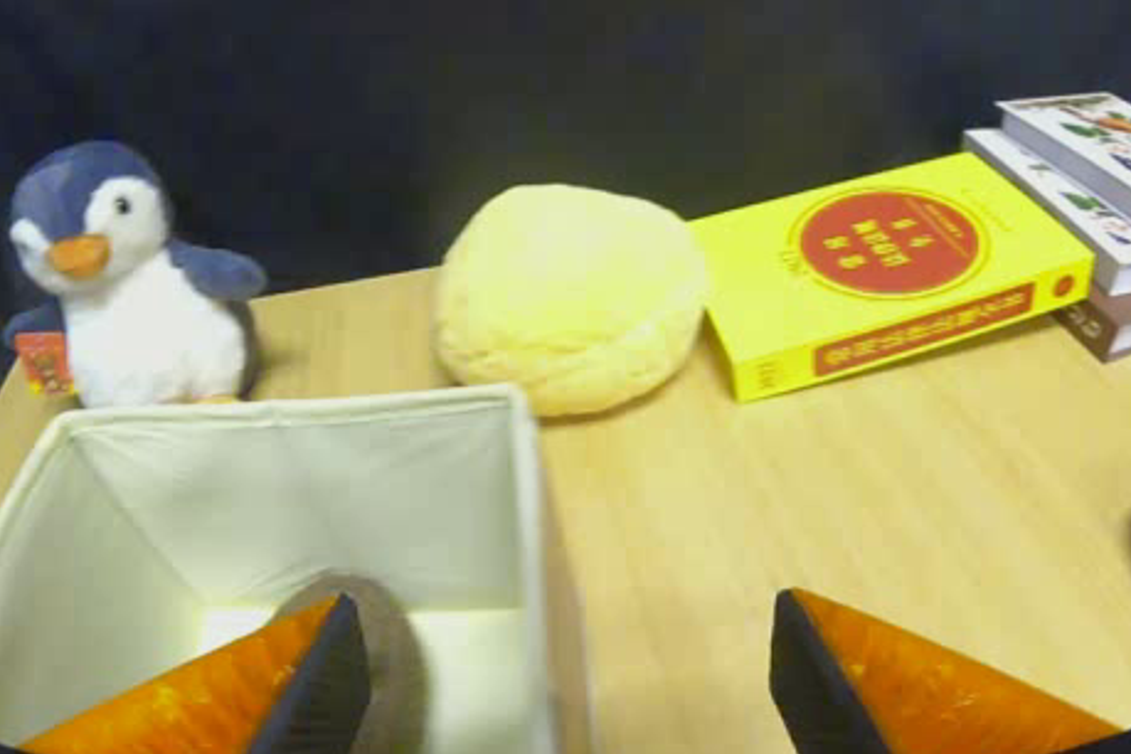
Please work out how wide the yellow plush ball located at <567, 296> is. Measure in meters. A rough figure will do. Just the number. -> 0.15
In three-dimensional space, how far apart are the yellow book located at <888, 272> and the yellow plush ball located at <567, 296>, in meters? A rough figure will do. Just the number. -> 0.22
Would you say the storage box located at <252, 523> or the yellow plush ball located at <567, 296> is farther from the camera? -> yellow plush ball
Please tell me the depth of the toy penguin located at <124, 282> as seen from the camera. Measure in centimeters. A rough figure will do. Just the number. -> 42
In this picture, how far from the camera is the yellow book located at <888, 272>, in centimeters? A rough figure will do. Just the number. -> 50
